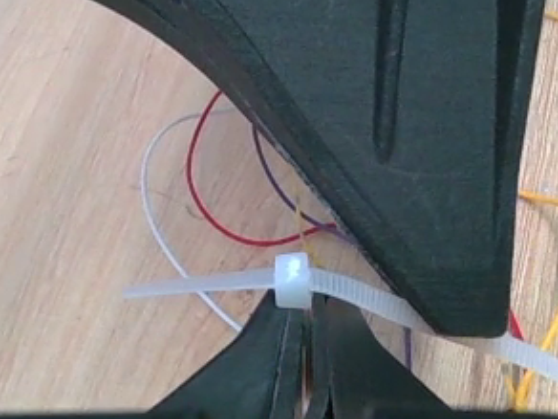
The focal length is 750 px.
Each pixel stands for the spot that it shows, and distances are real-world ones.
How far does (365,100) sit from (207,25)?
0.029 metres

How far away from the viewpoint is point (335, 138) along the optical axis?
12.5 centimetres

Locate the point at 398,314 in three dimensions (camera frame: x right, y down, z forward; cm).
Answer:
(2.1, 1.9, 13.3)

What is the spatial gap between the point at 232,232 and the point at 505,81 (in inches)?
7.87

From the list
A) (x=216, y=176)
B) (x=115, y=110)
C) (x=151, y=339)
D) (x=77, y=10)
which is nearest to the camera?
(x=151, y=339)

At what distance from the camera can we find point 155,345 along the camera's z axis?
302 mm

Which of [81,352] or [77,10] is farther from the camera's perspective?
[77,10]

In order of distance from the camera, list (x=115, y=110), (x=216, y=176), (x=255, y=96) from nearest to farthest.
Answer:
(x=255, y=96)
(x=216, y=176)
(x=115, y=110)

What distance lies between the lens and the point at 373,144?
0.411ft

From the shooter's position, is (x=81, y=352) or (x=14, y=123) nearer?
(x=81, y=352)

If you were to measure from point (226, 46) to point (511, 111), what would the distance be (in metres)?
0.048

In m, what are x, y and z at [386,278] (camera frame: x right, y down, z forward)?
(0.019, 0.012, 0.129)

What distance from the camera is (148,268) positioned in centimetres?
33.1

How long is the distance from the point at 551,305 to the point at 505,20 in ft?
0.394

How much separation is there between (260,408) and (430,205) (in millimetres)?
56

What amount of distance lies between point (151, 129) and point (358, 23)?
0.276 m

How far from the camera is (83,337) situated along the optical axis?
1.080 feet

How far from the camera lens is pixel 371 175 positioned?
0.411 feet

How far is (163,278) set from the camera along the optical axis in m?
0.322

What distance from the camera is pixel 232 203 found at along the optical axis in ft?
1.063

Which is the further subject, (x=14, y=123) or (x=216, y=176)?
(x=14, y=123)

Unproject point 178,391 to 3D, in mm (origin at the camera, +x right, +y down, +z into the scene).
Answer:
(-12, 22, 91)

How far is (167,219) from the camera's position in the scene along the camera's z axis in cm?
34.3
